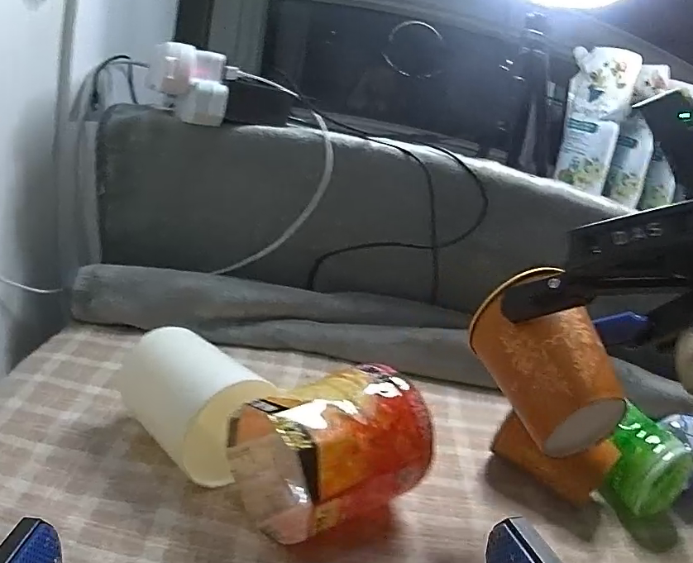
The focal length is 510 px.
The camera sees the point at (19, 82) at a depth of 36 cm.
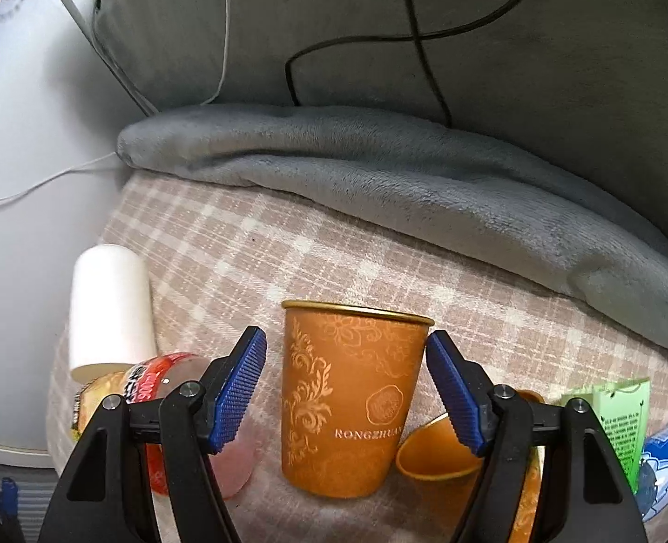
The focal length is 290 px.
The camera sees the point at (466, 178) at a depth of 13 cm.
